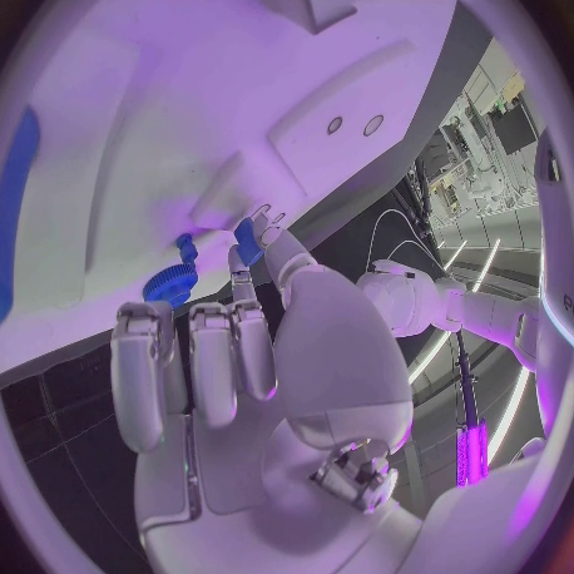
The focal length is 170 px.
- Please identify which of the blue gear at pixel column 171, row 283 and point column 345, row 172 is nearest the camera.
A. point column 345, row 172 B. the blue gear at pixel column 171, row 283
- B. the blue gear at pixel column 171, row 283
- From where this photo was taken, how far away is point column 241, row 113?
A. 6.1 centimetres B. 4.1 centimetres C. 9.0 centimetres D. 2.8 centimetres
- A. 6.1 centimetres
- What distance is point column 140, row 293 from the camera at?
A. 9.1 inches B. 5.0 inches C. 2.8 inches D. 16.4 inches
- B. 5.0 inches
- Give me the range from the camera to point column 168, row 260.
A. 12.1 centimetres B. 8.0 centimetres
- A. 12.1 centimetres
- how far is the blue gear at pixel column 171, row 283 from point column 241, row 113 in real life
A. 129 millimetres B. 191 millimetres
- A. 129 millimetres
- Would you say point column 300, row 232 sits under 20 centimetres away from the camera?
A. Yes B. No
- B. No
